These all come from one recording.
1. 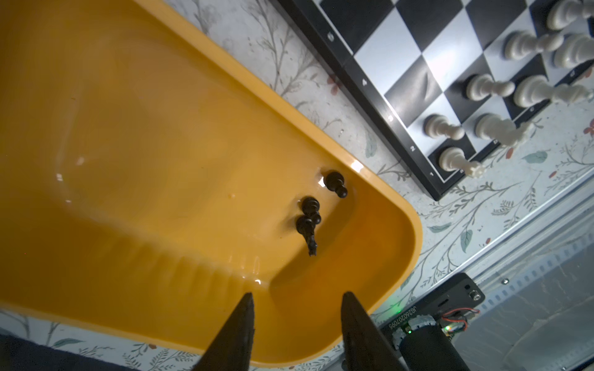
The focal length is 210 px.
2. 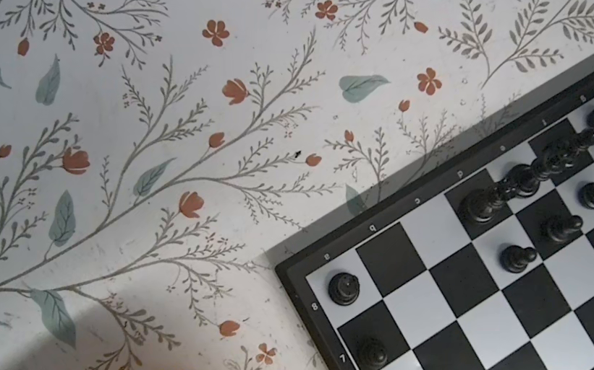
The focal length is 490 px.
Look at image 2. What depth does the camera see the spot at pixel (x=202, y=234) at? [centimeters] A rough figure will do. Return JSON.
{"value_cm": 30}
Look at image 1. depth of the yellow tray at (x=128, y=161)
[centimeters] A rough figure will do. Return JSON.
{"value_cm": 15}
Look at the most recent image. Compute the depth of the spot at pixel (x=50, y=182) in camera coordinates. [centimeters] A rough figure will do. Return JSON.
{"value_cm": 30}
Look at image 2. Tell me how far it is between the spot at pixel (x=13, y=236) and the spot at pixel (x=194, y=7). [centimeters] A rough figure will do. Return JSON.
{"value_cm": 18}
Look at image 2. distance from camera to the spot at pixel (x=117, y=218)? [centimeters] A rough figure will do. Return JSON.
{"value_cm": 30}
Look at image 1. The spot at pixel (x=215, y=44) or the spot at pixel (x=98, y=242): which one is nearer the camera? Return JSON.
{"value": "spot at pixel (x=215, y=44)"}
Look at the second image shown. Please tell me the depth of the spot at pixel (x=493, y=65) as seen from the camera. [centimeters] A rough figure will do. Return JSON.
{"value_cm": 34}
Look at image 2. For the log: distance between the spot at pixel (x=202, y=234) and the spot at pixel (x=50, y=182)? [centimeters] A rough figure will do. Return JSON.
{"value_cm": 10}
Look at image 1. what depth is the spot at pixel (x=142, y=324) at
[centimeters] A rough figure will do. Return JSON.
{"value_cm": 14}
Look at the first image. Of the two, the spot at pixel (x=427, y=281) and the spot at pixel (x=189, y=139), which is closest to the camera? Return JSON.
{"value": "spot at pixel (x=189, y=139)"}
